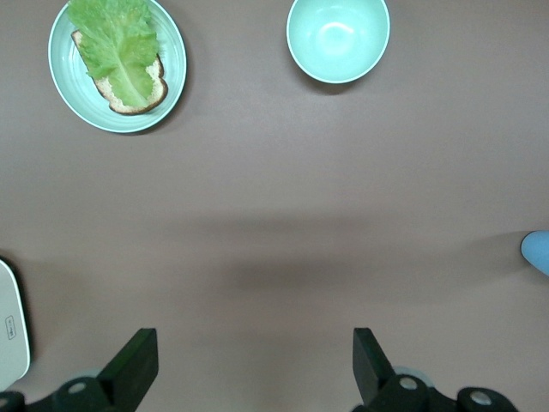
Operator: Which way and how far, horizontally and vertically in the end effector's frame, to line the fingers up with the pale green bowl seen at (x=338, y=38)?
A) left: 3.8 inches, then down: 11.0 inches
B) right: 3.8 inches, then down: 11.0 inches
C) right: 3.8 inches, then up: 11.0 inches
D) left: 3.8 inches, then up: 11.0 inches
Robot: C
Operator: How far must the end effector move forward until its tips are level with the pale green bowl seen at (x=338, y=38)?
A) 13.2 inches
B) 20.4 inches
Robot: A
